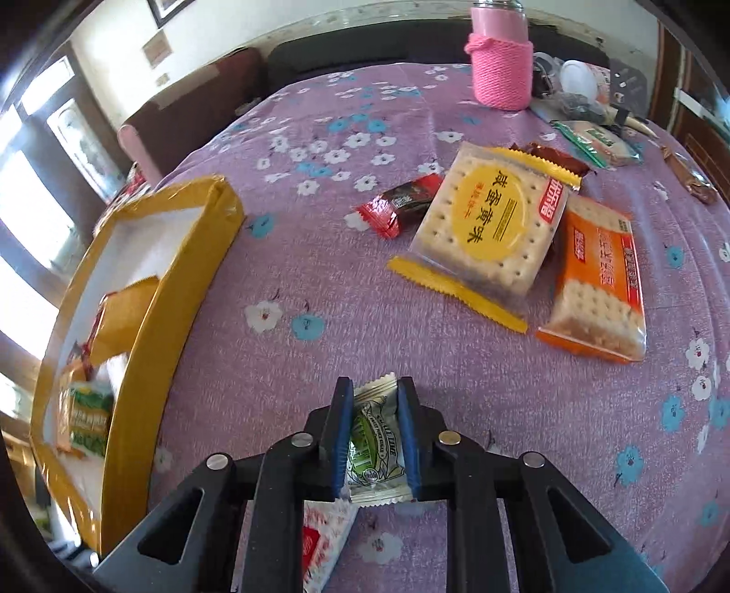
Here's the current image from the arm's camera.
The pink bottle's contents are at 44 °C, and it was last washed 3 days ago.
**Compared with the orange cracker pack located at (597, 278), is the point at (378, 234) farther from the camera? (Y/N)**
Y

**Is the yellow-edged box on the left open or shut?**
Open

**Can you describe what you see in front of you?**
A gripper holds a small wrapped packet over a table with a purple floral cloth, with cracker packs, other wrapped snacks, a yellow-edged box and a pink bottle around it.

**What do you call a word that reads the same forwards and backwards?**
A word that reads the same in both directions is called a palindrome.

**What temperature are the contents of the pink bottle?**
44 °C

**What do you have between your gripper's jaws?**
A small green and white wrapped packet

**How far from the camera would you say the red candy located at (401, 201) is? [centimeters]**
It's about 16.6 centimetres away.

